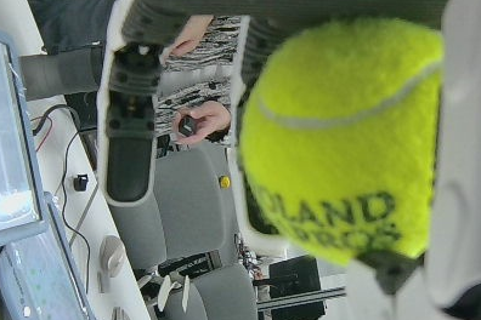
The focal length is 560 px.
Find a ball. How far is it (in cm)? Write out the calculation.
Position in the image: (340, 146)
Endpoints: (328, 259), (348, 21)
Apparent span = √((348 - 328)² + (259 - 21)²) = 239 px
Real span ≈ 5.0 cm
Depth = focal length · real span / apparent span = 560 · 5.0 / 239 = 11.7 cm
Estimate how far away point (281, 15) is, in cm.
10.8
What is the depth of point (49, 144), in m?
1.092
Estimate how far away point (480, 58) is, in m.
0.077
